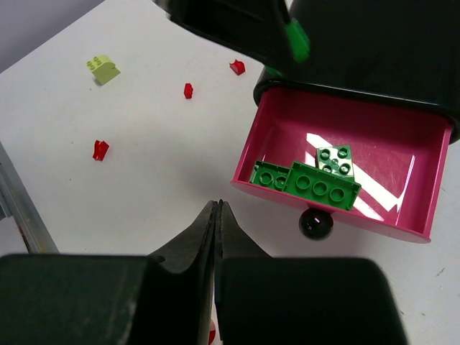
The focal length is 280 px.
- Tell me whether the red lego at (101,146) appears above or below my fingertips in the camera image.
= Above
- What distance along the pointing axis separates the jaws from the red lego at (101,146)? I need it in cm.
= 27.5
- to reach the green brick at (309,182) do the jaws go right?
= Yep
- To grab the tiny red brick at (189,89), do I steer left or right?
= left
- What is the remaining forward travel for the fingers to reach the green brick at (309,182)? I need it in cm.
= 8.0
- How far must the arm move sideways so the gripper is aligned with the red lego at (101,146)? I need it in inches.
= 8.9 to the left
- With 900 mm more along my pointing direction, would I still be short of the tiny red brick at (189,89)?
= Nope
